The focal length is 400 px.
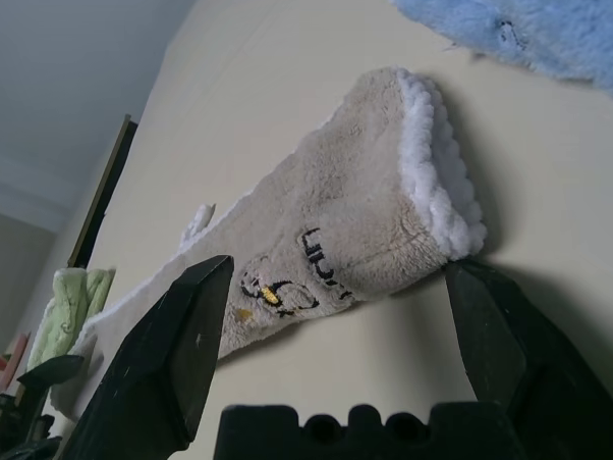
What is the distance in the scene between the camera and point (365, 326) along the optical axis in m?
0.144

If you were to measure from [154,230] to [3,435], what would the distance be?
0.239 m

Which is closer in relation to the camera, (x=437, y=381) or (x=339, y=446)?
(x=339, y=446)

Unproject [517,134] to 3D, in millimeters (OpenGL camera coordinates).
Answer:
(66, 30, -127)

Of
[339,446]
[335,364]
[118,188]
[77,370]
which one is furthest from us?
[118,188]

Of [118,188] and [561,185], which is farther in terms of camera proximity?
[118,188]

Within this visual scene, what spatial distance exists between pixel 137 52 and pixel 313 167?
1.364 m

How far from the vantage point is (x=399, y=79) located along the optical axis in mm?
150

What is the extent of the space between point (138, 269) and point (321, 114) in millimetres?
315

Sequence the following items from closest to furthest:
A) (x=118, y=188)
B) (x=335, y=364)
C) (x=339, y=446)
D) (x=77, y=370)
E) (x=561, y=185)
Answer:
(x=339, y=446) → (x=561, y=185) → (x=335, y=364) → (x=77, y=370) → (x=118, y=188)

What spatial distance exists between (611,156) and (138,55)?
1458 mm

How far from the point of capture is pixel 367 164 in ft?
0.474

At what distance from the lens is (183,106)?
2.140 feet

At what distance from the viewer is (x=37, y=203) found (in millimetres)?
1957

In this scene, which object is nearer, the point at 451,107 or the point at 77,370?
the point at 451,107

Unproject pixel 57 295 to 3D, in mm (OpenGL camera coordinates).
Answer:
(-348, -91, -542)

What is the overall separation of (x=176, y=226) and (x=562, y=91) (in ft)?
1.132

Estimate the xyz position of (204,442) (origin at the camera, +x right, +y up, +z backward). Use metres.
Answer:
(-0.052, -0.108, -0.199)

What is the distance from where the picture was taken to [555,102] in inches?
4.76

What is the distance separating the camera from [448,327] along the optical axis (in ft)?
0.390

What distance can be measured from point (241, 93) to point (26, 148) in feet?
5.646

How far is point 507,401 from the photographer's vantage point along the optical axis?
81 mm

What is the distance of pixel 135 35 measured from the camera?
123.2 centimetres
